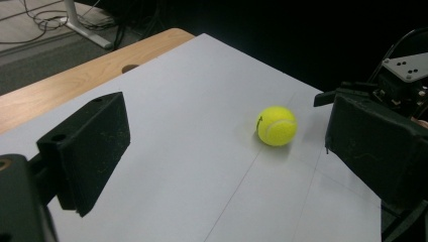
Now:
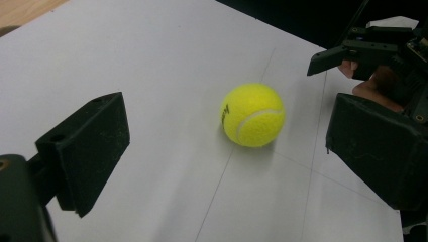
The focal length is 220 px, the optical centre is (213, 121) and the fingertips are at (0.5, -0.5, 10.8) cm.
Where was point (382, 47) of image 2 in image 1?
[359, 93]
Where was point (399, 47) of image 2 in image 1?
[369, 94]
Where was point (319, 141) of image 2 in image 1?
[323, 152]
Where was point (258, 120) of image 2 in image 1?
[279, 125]
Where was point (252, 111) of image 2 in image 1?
[276, 120]
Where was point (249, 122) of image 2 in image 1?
[274, 126]
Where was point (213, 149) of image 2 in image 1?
[249, 145]
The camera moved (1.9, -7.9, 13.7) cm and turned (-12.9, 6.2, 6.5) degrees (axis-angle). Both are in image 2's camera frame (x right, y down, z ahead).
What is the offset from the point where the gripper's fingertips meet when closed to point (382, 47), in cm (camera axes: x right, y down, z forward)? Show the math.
Same point in image 1: (359, 93)
Lens distortion: small
Corrected for the turn = (359, 93) rotated by (12.9, -6.2, -6.5) degrees = (328, 28)
Shift in x = 328 - 382 = -54 px
Pixels from centre = 328 - 213 = 115 px
Depth = (focal length * move right - pixels from centre * move ahead) / shift = (220 * 1.9 - 115 * 13.7) / (-54) = (418 - 1575.5) / (-54) = -1157.5 / (-54) = 21.4 cm
Right of the camera: about 16.6 cm
Down from the camera: about -7.3 cm
From the fingertips = (right, down, depth) - fingertips = (16.6, -7.3, 21.4) - (0.5, -0.5, 10.8) = (16.1, -6.8, 10.6) cm
If I closed now, would that point be between the fingertips? no
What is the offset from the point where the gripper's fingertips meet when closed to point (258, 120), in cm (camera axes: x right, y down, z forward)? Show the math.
Same point in image 1: (279, 125)
Lens distortion: small
Corrected for the turn = (279, 125) rotated by (12.9, -6.2, -6.5) degrees = (252, 69)
Shift in y = 69 - 120 = -51 px
Pixels from centre = 69 - 121 = -52 px
Depth = (focal length * move down - pixels from centre * move ahead) / shift = (220 * (-7.9) - (-52) * 13.7) / (-51) = (-1738 - (-712.4)) / (-51) = -1025.6 / (-51) = 20.1 cm
Right of the camera = (x - centre x) * depth / focal length = (258 - 213) * 20.1 / 220 = 4.1 cm
Down from the camera = (y - centre y) * depth / focal length = (120 - 121) * 20.1 / 220 = -0.1 cm
From the fingertips = (right, down, depth) - fingertips = (4.1, -0.1, 20.1) - (0.5, -0.5, 10.8) = (3.6, 0.4, 9.3) cm
If I closed now, would that point be between the fingertips? no
